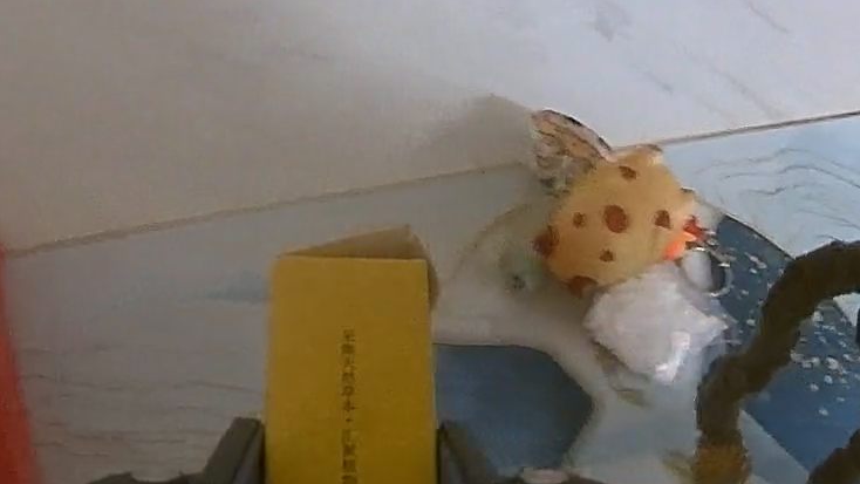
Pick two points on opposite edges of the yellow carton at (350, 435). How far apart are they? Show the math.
Actual size ≈ 2.6 cm
Opposite edges: (265, 435), (435, 435)
Size in the image = 435 - 265 = 170 px
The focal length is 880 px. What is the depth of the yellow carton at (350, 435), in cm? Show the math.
Depth = focal length * actual size / size in the image = 880 * 2.6 / 170 = 13.5 cm
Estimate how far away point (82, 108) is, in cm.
38.4
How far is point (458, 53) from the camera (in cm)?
45.4
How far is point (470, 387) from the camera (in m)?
0.330
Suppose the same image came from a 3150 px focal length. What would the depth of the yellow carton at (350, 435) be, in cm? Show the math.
Depth = focal length * actual size / size in the image = 3150 * 2.6 / 170 = 48.2 cm
